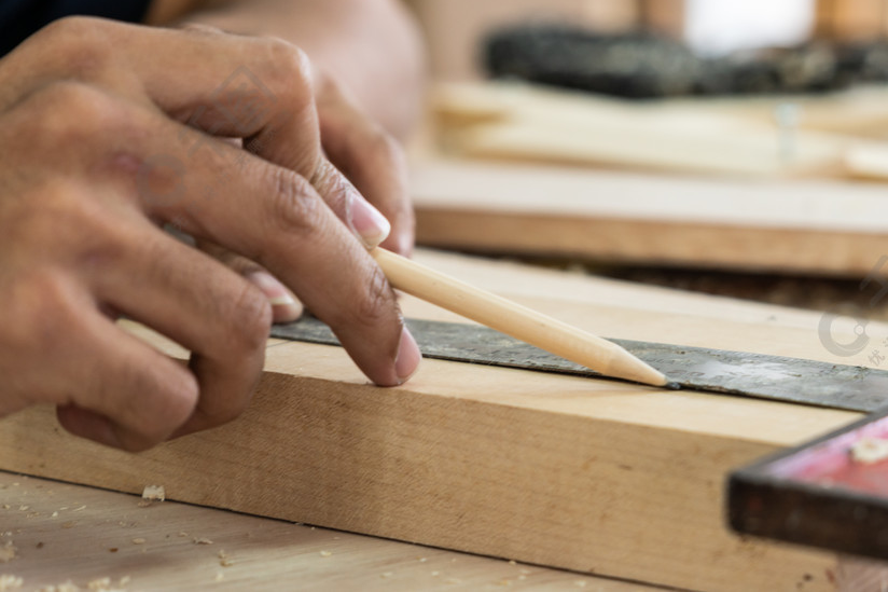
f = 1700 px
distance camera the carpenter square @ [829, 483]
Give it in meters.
0.374 m, roughly.
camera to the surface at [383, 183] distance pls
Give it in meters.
The surface at [383, 183] sits about 0.524 m away.
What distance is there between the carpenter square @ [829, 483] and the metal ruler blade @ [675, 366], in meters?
Around 0.087 m.
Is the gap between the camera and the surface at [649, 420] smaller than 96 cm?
Yes
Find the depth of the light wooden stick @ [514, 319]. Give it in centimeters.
That's 44.0 cm.
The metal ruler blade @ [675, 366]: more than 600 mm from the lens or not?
No
